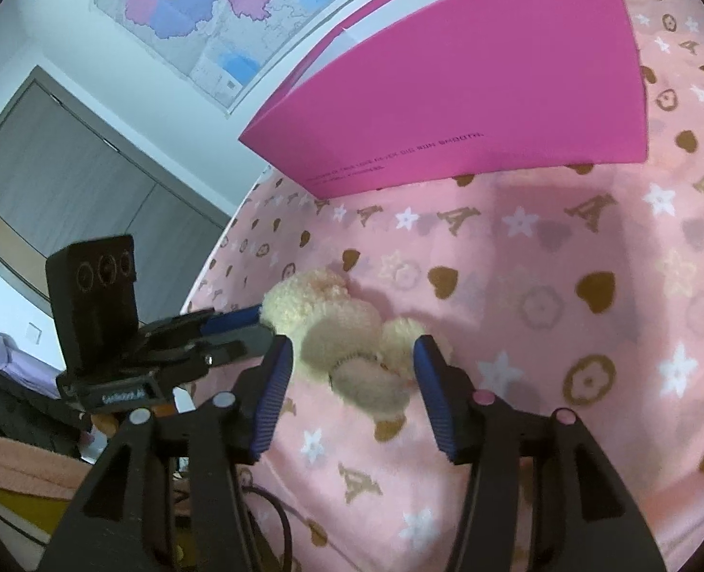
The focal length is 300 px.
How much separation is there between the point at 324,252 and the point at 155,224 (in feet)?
4.219

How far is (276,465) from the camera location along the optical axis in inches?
6.21

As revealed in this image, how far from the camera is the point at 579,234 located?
101 millimetres

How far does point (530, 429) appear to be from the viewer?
0.214ft

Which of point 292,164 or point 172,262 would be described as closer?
point 292,164

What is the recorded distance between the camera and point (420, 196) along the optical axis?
19.1 centimetres

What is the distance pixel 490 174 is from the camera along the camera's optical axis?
155 mm

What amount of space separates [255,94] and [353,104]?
1.776 feet

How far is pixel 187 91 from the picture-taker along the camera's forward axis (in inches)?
22.85

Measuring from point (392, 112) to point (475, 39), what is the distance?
66 millimetres

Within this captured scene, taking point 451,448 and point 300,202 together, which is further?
point 300,202

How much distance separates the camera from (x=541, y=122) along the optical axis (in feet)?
0.341

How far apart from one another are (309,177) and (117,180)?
4.305ft

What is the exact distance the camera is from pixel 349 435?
138 millimetres

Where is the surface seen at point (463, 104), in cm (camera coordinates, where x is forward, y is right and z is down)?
(11.6, 5.5, -8.8)

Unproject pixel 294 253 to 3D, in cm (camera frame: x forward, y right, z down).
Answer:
(27.4, -5.5, -3.0)

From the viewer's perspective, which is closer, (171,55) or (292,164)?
(292,164)

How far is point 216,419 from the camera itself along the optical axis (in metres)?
0.067

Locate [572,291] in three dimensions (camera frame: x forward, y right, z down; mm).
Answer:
(96, 89, 4)

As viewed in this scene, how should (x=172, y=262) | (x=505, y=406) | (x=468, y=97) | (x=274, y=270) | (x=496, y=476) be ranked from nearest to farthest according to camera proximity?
(x=496, y=476)
(x=505, y=406)
(x=468, y=97)
(x=274, y=270)
(x=172, y=262)

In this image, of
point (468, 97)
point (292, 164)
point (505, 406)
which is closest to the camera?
point (505, 406)

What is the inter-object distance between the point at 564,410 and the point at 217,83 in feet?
2.588

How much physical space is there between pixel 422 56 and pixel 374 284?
0.131 m
